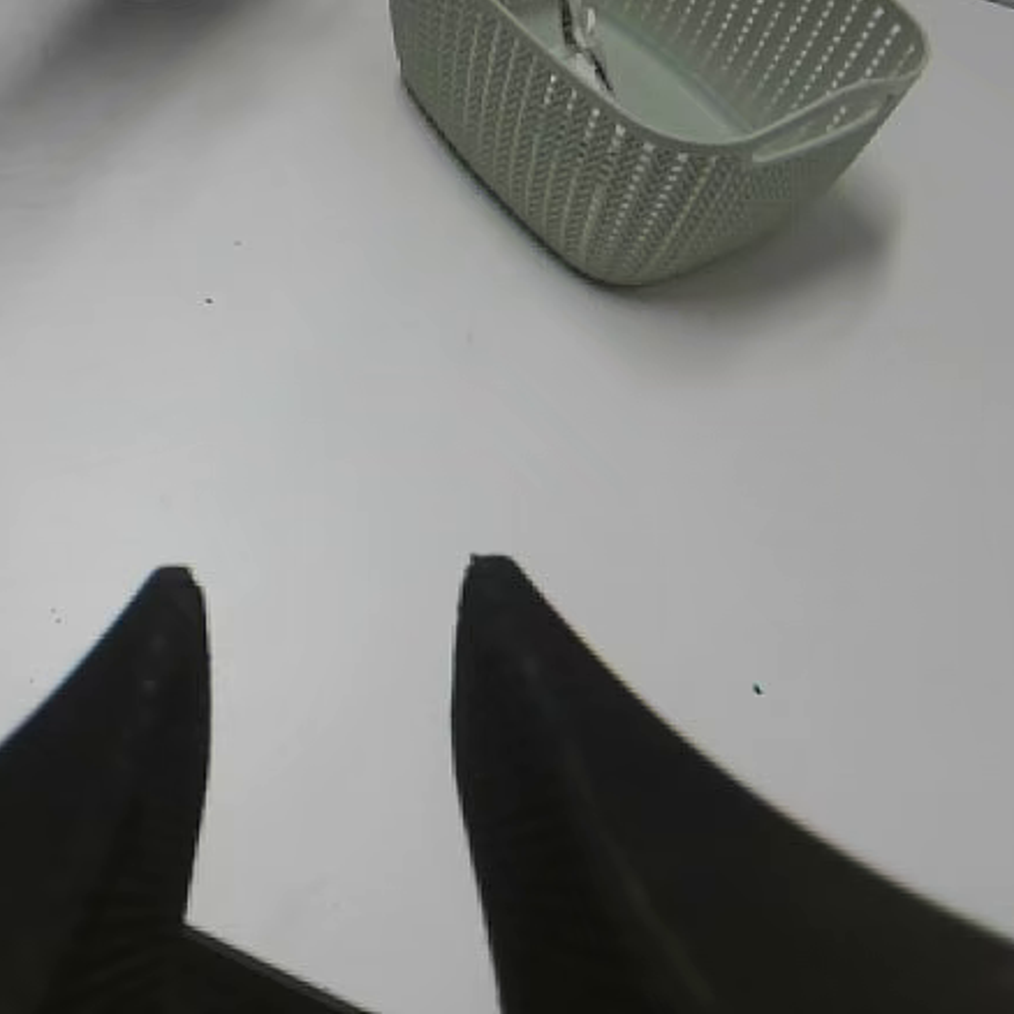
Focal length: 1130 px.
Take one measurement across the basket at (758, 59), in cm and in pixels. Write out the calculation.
Physical size ~ 19.3 cm
Edges: (413, 93), (904, 93)
Size in pixels = 904 - 413 = 491 px
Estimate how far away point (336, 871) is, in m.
0.325
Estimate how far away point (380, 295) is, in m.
0.454
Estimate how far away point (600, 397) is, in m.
0.431
